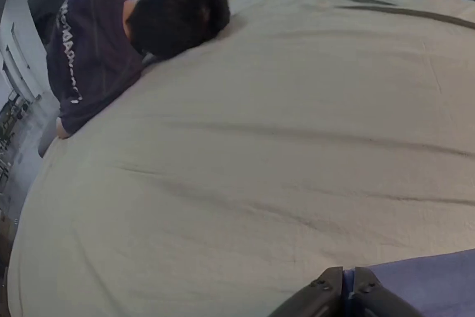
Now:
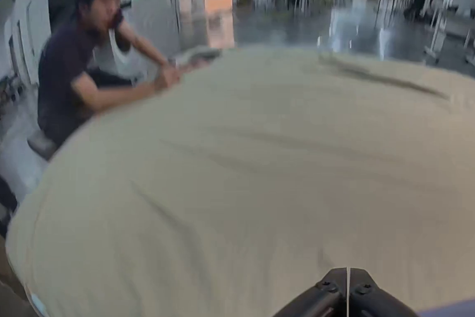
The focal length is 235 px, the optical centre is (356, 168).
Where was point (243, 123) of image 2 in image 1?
[202, 101]
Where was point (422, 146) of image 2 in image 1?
out of view
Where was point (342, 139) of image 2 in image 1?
[363, 112]
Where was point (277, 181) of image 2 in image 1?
[243, 219]
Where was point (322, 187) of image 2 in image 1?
[330, 229]
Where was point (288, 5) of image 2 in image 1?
out of view
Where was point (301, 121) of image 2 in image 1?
[289, 85]
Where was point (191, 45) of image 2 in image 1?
hidden
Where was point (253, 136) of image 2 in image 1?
[211, 124]
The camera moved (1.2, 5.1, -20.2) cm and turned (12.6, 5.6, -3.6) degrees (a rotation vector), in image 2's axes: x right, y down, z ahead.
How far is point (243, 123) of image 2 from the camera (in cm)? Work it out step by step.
Same point in image 1: (202, 101)
Lens distortion: too large to triangulate
Estimated depth ≈ 46.4 cm
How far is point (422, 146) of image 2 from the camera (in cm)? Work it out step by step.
Same point in image 1: out of view, so can't triangulate
Estimated depth ≈ 47.3 cm
